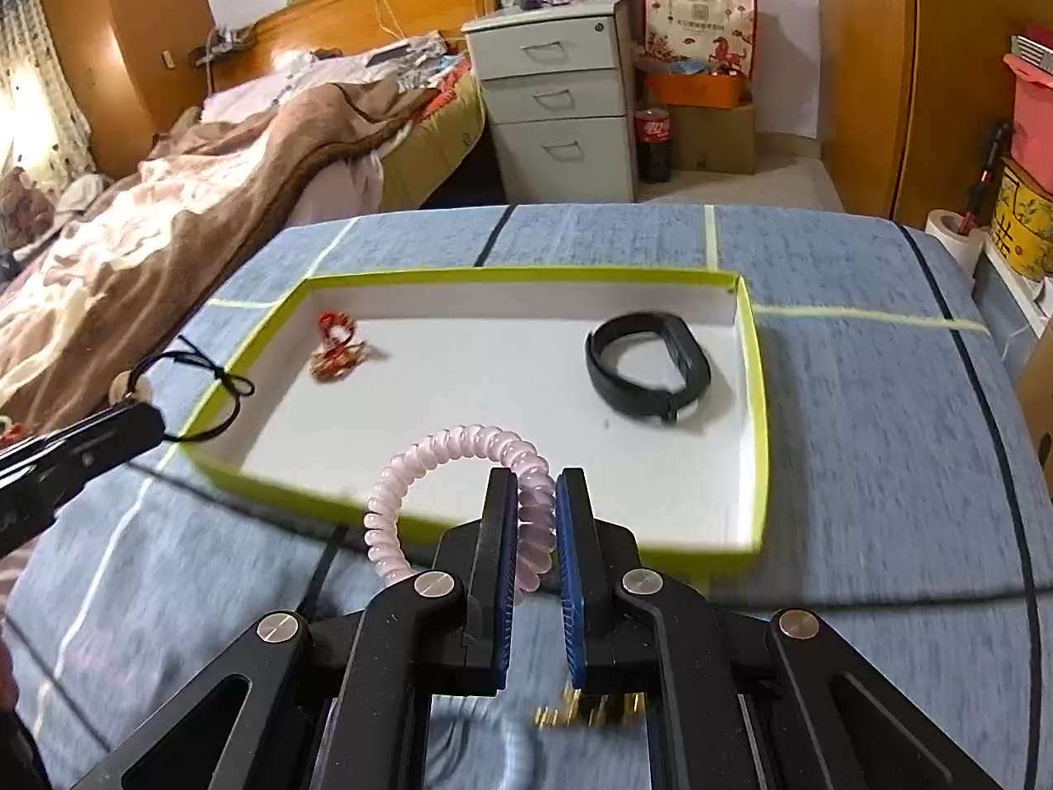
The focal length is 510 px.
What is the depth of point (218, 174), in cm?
100.5
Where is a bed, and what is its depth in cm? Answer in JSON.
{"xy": [206, 217], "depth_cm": 73.6}
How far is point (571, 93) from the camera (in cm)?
117.8
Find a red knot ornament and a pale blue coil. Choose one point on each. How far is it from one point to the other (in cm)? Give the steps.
Red knot ornament: at (336, 349), depth ≈ 29.1 cm
Pale blue coil: at (478, 785), depth ≈ 12.5 cm
Difference in the image plane ≈ 18.0 cm
Depth difference = 29.1 - 12.5 = 16.6 cm
Total distance = √(difference in the image plane² + depth difference²) = √(18.0² + 16.6²) = 24.5 cm
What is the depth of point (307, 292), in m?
0.320
